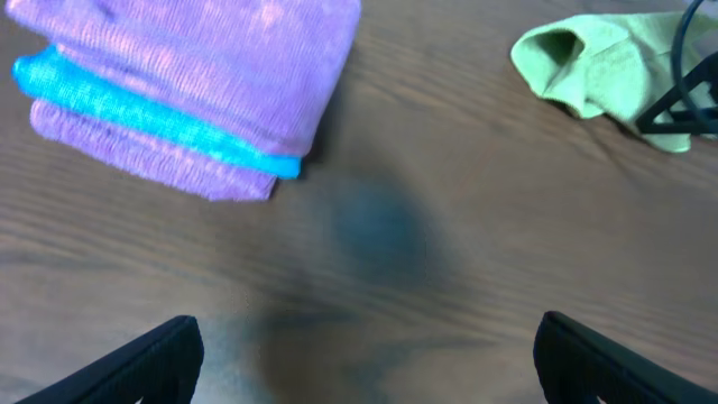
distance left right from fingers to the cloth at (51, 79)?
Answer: 6.4 inches to the left
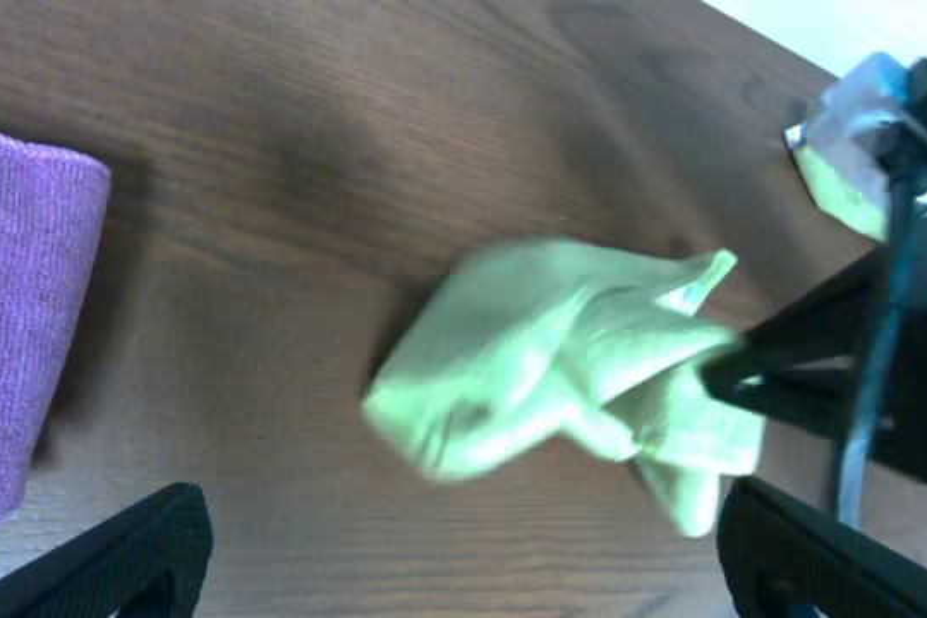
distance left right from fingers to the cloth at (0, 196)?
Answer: 5.3 inches to the left
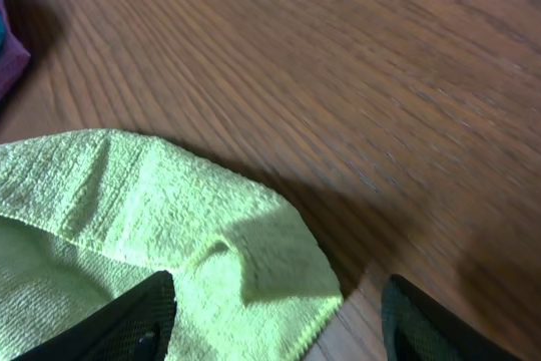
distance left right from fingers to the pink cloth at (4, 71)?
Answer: 9.5 inches to the left
